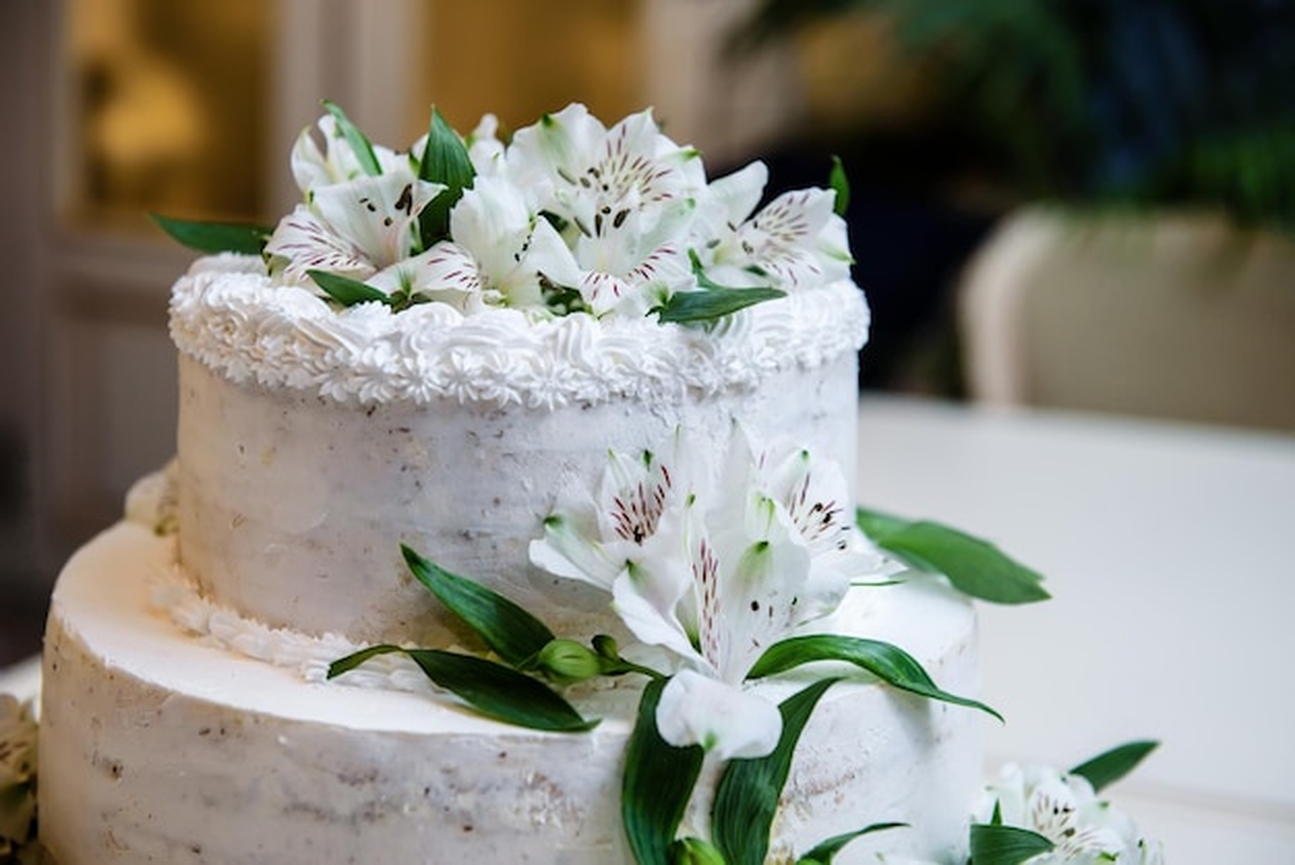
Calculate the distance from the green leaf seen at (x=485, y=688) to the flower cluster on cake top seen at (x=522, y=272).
3.8 in

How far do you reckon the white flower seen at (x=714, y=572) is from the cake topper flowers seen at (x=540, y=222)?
3.5 in

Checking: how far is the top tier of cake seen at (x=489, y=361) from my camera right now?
24.3 in

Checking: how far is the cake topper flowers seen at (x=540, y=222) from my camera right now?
24.6 in

